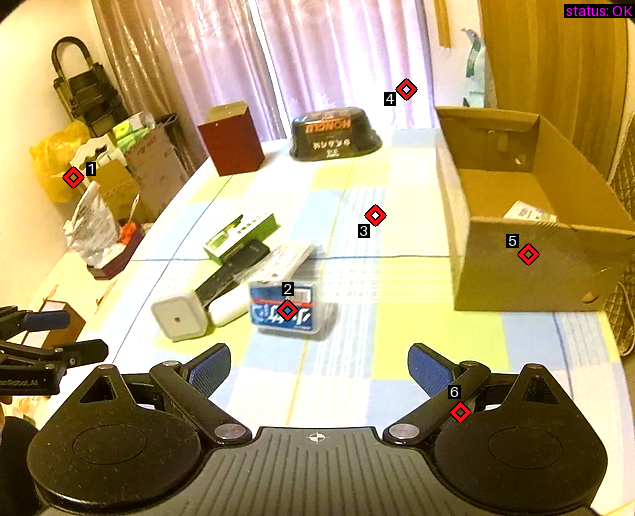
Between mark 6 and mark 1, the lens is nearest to mark 6.
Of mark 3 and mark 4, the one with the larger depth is mark 4.
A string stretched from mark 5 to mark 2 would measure 24.8 cm.
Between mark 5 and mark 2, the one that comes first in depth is mark 5.
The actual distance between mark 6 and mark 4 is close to 155.3 cm.
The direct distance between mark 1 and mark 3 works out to 146.5 cm.
